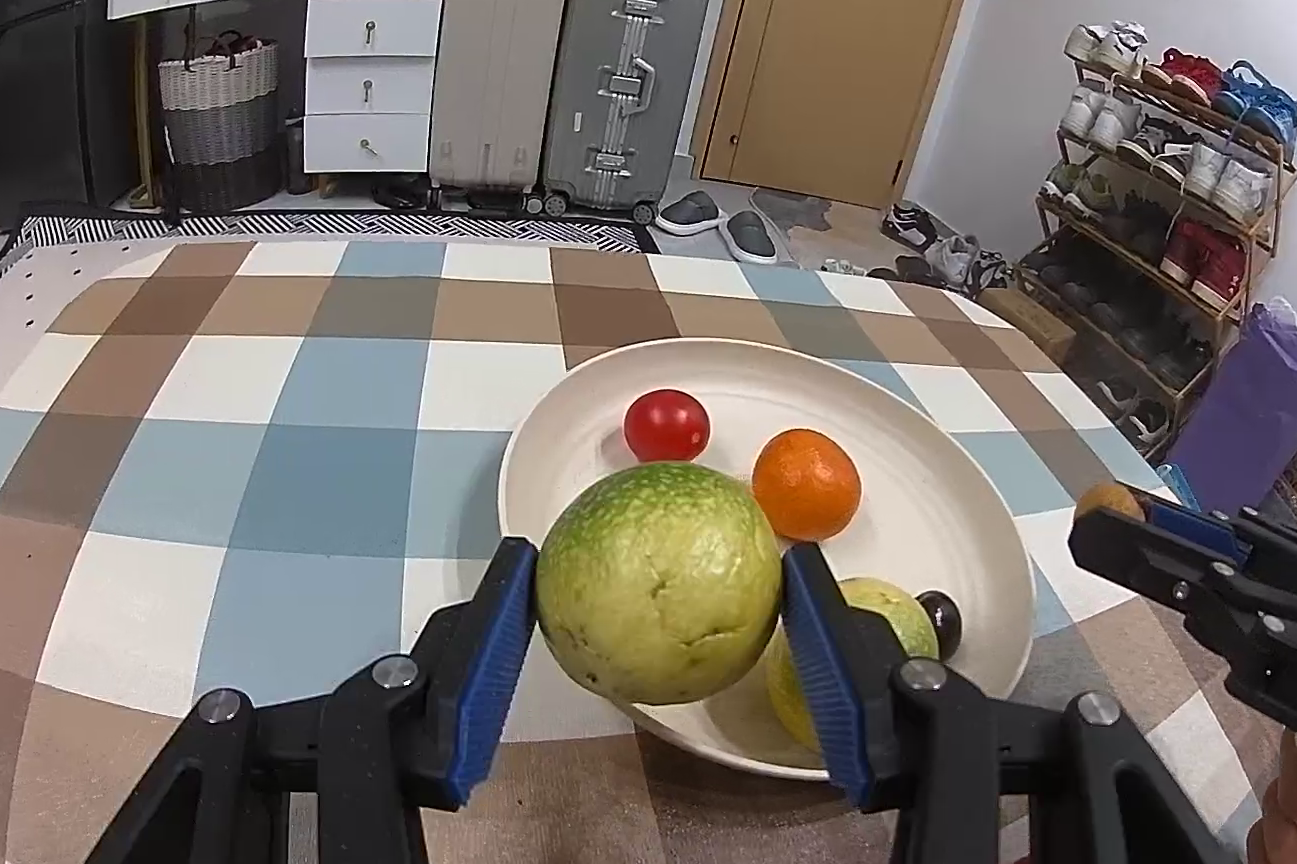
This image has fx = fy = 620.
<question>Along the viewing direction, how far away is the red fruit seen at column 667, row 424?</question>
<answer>22.5 centimetres</answer>
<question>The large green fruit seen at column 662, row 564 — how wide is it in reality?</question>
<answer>4.5 centimetres</answer>
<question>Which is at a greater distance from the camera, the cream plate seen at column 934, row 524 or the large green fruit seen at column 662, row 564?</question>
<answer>the cream plate</answer>
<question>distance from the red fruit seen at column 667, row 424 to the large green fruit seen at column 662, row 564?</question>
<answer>12.6 centimetres</answer>
